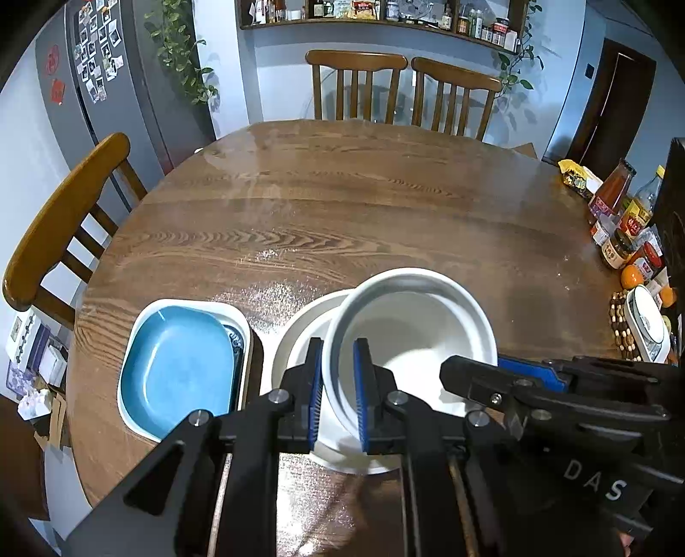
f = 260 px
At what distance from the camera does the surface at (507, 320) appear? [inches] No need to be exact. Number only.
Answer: 9
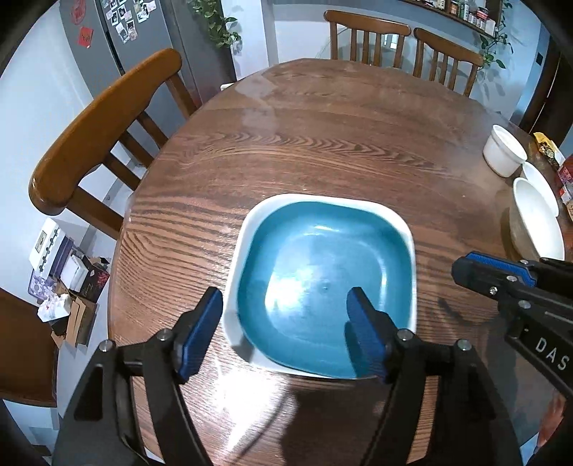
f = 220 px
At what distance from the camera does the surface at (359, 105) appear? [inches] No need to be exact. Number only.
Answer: 12
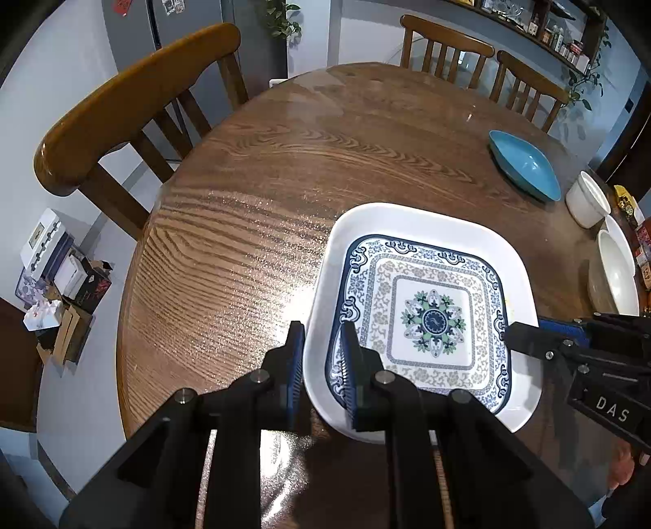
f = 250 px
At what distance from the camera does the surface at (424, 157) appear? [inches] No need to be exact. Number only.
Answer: 10
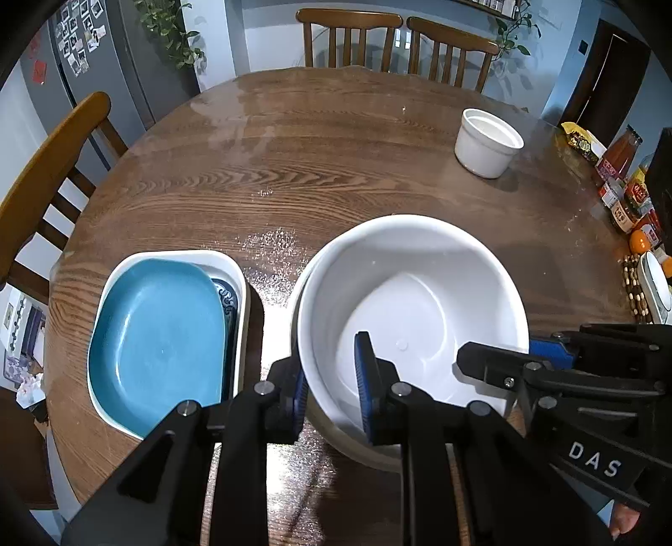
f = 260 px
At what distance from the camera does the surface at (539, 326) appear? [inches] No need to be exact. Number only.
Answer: 7
